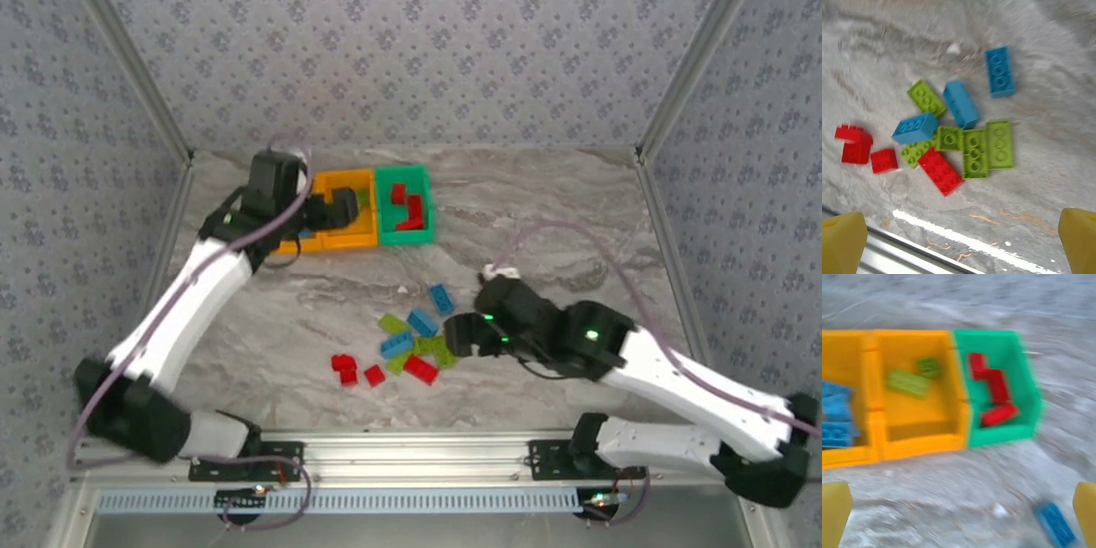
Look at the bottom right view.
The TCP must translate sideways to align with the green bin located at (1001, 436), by 6 centimetres right.
